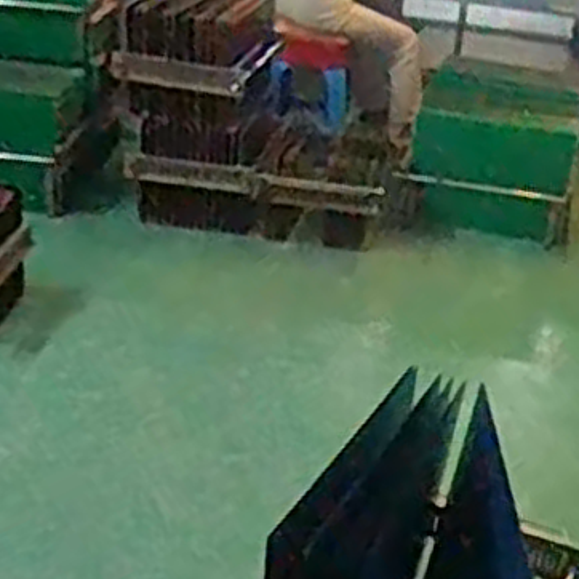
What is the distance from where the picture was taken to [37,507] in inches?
97.93

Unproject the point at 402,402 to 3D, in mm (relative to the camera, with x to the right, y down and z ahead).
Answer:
(191, 192, 1889)

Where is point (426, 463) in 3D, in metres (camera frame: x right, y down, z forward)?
(0.249, 0.317, 2.023)

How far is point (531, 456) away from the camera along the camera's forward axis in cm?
251.7

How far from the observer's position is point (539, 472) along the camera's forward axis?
248.7 cm

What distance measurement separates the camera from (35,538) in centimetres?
239.3

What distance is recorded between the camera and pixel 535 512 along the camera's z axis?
7.707 feet

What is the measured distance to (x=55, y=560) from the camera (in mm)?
2316

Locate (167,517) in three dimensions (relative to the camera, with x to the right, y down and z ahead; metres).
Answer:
(-0.271, 0.508, 2.502)

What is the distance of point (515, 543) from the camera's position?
6.394 feet

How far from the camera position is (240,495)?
2.556m

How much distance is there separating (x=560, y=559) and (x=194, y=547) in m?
0.783

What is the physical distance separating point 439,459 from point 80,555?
813mm

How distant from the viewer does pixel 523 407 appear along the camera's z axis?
8.652 feet
